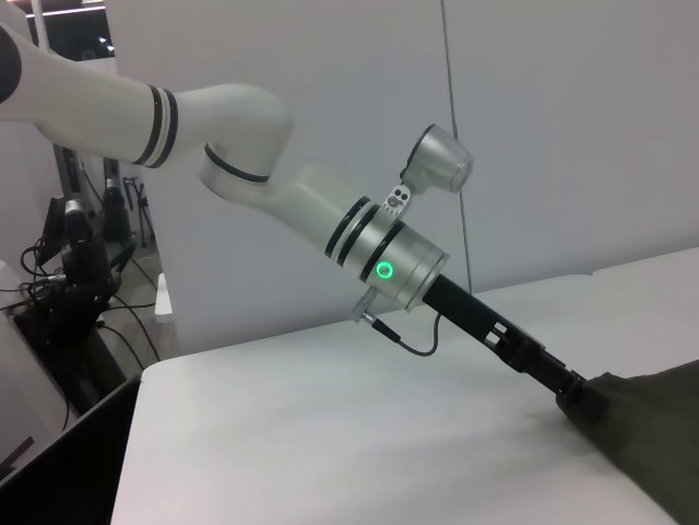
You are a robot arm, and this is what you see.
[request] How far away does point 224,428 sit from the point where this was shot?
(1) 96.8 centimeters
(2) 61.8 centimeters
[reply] (2) 61.8 centimeters
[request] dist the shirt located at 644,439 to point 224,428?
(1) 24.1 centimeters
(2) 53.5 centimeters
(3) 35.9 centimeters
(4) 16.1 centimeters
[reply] (3) 35.9 centimeters
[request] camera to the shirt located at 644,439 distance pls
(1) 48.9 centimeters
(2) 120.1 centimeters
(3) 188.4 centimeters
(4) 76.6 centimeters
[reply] (1) 48.9 centimeters
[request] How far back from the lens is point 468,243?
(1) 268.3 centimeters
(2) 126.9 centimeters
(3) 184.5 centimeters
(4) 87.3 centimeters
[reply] (4) 87.3 centimeters
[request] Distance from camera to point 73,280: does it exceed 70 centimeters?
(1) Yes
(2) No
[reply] (1) Yes
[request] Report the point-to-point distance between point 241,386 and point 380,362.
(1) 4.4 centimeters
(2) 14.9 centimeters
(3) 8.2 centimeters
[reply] (2) 14.9 centimeters
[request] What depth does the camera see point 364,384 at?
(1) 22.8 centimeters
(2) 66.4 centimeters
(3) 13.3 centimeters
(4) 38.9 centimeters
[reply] (2) 66.4 centimeters
